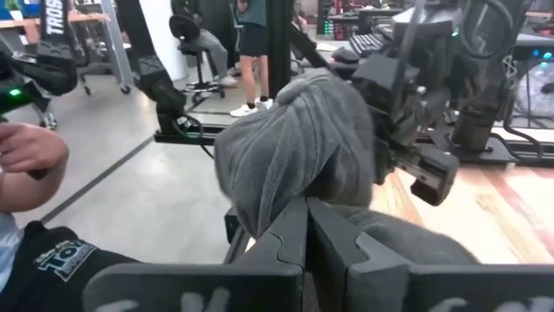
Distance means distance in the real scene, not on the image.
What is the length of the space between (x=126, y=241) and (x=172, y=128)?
4.101 ft

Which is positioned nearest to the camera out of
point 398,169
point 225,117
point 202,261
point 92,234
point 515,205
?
point 515,205

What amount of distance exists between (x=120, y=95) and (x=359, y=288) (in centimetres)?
462.5

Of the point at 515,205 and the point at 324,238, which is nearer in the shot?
the point at 324,238

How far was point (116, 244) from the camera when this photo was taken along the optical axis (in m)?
1.53

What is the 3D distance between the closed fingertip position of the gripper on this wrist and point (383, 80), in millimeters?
194

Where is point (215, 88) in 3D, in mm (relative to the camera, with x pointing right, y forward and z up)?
(-865, 3854, 939)

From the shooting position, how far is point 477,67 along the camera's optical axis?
12.42 inches

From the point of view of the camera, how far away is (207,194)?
190.8 centimetres

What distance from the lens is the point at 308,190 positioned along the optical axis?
127 millimetres

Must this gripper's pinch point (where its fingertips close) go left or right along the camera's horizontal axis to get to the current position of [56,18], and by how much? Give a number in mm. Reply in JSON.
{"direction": "left", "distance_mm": 379}

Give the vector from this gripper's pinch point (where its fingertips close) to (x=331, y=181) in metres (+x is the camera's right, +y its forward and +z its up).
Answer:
(0.014, 0.019, 0.007)

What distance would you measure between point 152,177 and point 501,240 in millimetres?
2166

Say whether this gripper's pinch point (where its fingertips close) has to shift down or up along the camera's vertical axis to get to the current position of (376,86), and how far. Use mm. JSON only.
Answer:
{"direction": "up", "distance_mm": 85}

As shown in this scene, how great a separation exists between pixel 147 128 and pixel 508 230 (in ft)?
10.16

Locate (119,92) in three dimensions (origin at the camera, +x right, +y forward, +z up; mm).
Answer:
(-2366, 4147, 966)

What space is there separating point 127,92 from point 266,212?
4.71 meters

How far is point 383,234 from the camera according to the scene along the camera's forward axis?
0.11 m

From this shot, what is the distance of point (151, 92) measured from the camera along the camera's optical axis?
21.82 inches

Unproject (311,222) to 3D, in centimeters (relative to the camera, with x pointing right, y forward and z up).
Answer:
(1.0, 8.6, -2.0)

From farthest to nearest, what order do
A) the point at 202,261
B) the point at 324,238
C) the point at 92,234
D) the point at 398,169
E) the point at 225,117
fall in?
the point at 225,117 → the point at 92,234 → the point at 202,261 → the point at 398,169 → the point at 324,238

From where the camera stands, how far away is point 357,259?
0.06m

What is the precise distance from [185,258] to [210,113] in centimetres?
211.0

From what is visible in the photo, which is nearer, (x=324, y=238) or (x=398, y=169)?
(x=324, y=238)

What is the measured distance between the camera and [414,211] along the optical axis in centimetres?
41.4

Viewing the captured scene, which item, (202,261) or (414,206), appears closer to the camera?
(414,206)

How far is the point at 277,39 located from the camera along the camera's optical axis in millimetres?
476
